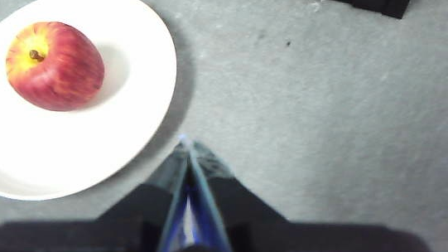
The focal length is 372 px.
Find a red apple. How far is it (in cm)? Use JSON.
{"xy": [54, 65], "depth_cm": 27.8}
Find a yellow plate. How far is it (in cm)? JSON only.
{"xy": [118, 119], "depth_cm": 31.7}
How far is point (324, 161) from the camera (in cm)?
27.5
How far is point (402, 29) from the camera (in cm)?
31.8
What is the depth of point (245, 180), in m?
0.279
